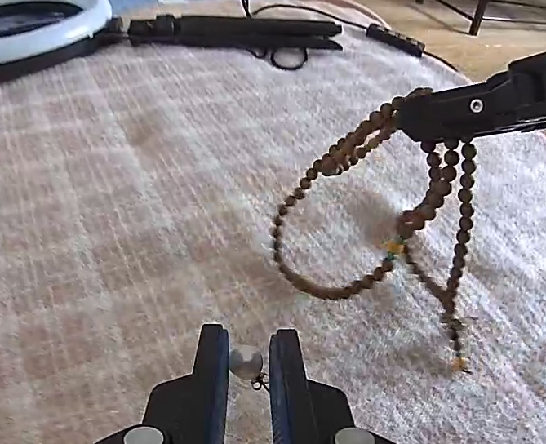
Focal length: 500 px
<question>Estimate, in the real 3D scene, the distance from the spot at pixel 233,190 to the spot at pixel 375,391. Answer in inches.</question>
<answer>5.9 in</answer>
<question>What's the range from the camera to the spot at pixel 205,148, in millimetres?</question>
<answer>334 mm</answer>
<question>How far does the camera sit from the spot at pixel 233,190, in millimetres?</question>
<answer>306 mm</answer>
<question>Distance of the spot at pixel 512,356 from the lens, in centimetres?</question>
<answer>24.3 cm</answer>
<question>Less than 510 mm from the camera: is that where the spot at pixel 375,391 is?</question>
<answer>yes</answer>
